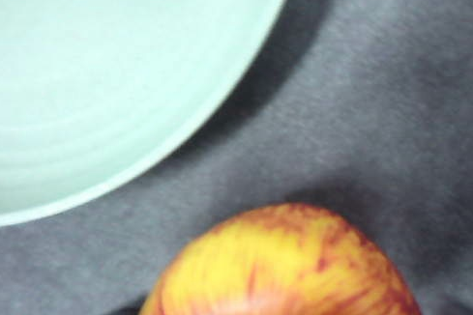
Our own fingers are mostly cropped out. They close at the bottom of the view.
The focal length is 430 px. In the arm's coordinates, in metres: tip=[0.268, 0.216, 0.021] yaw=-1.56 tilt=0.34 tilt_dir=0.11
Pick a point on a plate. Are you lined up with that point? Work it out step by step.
Plate: at (86, 87)
Going straight down, the gripper lands at: (296, 306)
Gap right in the image ≈ -0.068 m
Gap up in the image ≈ 0.068 m
Image right, in the arm's axes = (cos(yaw), sin(yaw)) = (cos(-1.56), sin(-1.56)) = (0.011, -1.000)
Image up, in the arm's axes = (-sin(yaw), cos(yaw)) = (1.000, 0.011)
Move = gap right × image right + gap up × image up = -0.068 × (0.011, -1.000) + 0.068 × (1.000, 0.011) = (0.067, 0.069) m
Target = tip + move = (0.268, 0.216) + (0.067, 0.069) = (0.335, 0.285) m
Distance to move = √(0.067² + 0.069²) = 0.096 m
Lined up (within 0.02 m)? 0.096 ≥ 0.02, so no
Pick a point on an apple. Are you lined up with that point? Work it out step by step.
Apple: at (280, 311)
Going straight down, the gripper lands at: (296, 306)
Gap right in the image ≈ -0.002 m
Gap up in the image ≈ 0.011 m
Image right, in the arm's axes = (cos(yaw), sin(yaw)) = (cos(-1.56), sin(-1.56)) = (0.011, -1.000)
Image up, in the arm's axes = (-sin(yaw), cos(yaw)) = (1.000, 0.011)
Move = gap right × image right + gap up × image up = -0.002 × (0.011, -1.000) + 0.011 × (1.000, 0.011) = (0.011, 0.002) m
Target = tip + move = (0.268, 0.216) + (0.011, 0.002) = (0.279, 0.218) m
Distance to move = √(0.011² + 0.002²) = 0.011 m
Lined up (within 0.02 m)? 0.011 < 0.02, so yes
